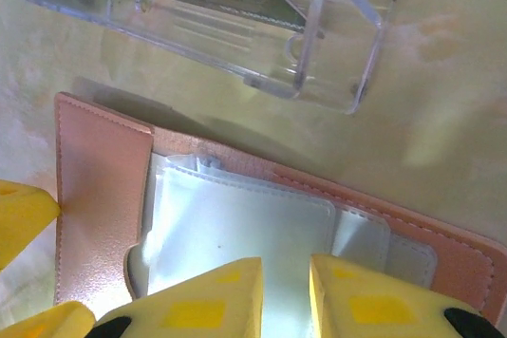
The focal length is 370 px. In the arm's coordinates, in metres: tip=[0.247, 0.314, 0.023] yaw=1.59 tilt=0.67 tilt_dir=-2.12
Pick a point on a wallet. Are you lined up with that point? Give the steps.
Wallet: at (106, 146)
Spot straight below the gripper: (295, 265)
Gap right in the picture ≈ -0.077 m
Gap up in the picture ≈ 0.027 m
Picture right, in the arm's axes = (cos(yaw), sin(yaw)) = (cos(1.59), sin(1.59)) = (-0.019, 1.000)
Picture up, in the arm's axes = (-sin(yaw), cos(yaw)) = (-1.000, -0.019)
Move = gap right × picture right + gap up × picture up = -0.077 × (-0.019, 1.000) + 0.027 × (-1.000, -0.019) = (-0.026, -0.078) m
Target = tip + move = (0.247, 0.314) + (-0.026, -0.078) = (0.221, 0.236) m
Distance to move = √((-0.026)² + (-0.078)²) = 0.082 m
Lined up (within 0.02 m)? 0.082 ≥ 0.02, so no
